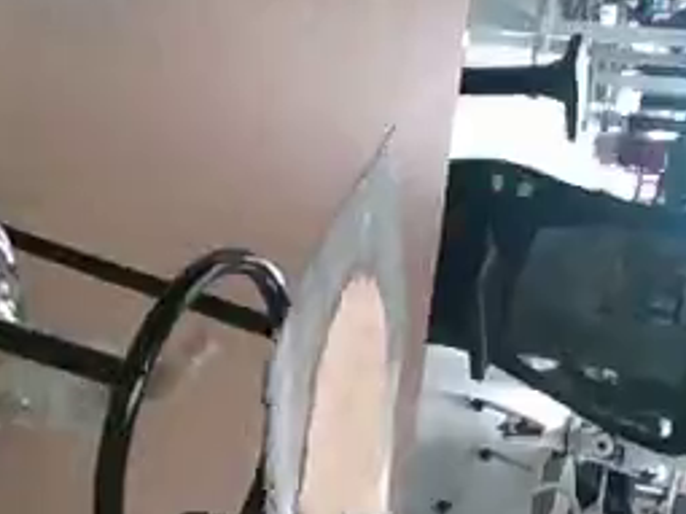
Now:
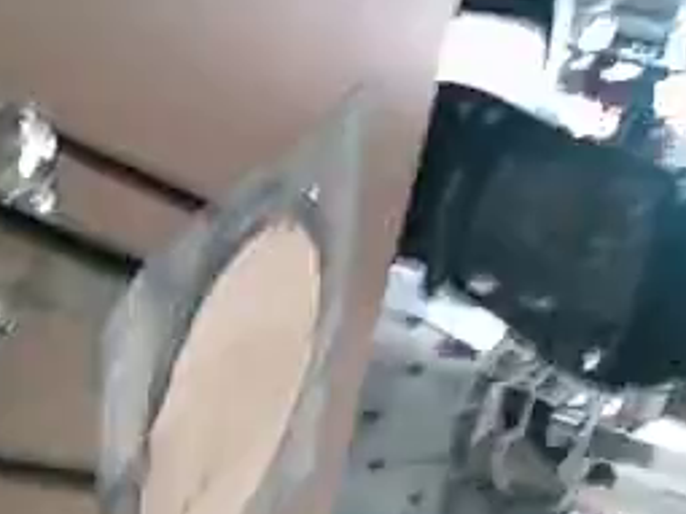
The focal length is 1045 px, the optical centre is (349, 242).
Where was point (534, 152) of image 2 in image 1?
[571, 220]
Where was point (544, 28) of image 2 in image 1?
[570, 98]
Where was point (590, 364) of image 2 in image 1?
[664, 430]
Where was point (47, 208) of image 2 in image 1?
[6, 308]
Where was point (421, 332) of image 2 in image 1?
[485, 413]
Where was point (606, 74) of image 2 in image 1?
[641, 137]
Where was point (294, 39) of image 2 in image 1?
[288, 125]
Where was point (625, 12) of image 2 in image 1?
[653, 73]
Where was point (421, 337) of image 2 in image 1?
[486, 419]
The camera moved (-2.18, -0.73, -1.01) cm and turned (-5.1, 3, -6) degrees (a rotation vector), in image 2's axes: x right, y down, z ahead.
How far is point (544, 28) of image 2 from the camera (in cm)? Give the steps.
Match in image 1: (570, 98)
Lens distortion: small
Corrected for the turn = (570, 98) rotated by (5.1, -3, 6) degrees = (535, 25)
Disparity in x = 535 - 544 = -9 px, too small to triangulate
Depth by eye ≈ 173.2 cm
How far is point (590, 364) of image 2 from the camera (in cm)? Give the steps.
Match in image 1: (664, 430)
Lens distortion: small
Corrected for the turn = (664, 430) rotated by (5.1, -3, 6) degrees = (586, 362)
Disparity in x = 586 - 590 = -4 px, too small to triangulate
Depth by eye ≈ 177.2 cm
